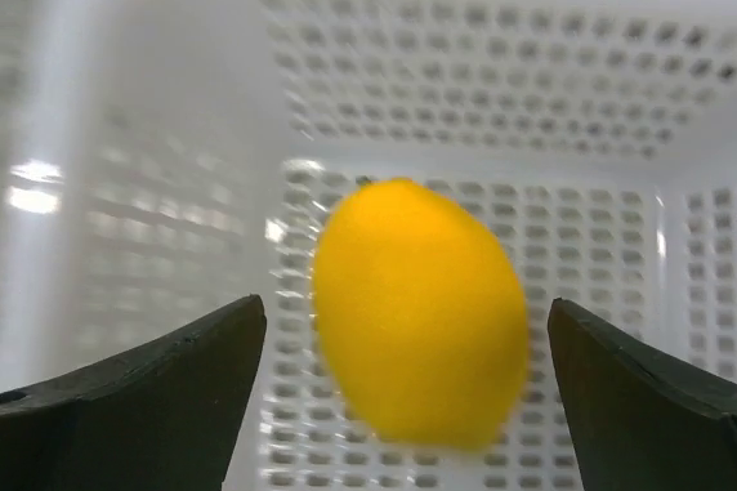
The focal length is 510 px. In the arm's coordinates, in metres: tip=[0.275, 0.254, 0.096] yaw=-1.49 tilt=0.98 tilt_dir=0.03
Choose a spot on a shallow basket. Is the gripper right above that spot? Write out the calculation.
Shallow basket: pixel (616, 103)
Where the gripper would land: (400, 308)
Gap right in the picture ≈ 0.085 m
Gap up in the picture ≈ 0.081 m
Picture right, in the arm's axes = (cos(yaw), sin(yaw)) = (cos(-1.49), sin(-1.49)) = (0.081, -0.997)
Picture up, in the arm's axes = (-sin(yaw), cos(yaw)) = (0.997, 0.081)
Move = gap right × picture right + gap up × picture up = 0.085 × (0.081, -0.997) + 0.081 × (0.997, 0.081) = (0.088, -0.078) m
New position = tip + move = (0.275, 0.254) + (0.088, -0.078) = (0.363, 0.176) m
Distance to move = √(0.088² + (-0.078)²) = 0.118 m
Lined up (within 0.02 m)? 0.118 ≥ 0.02, so no
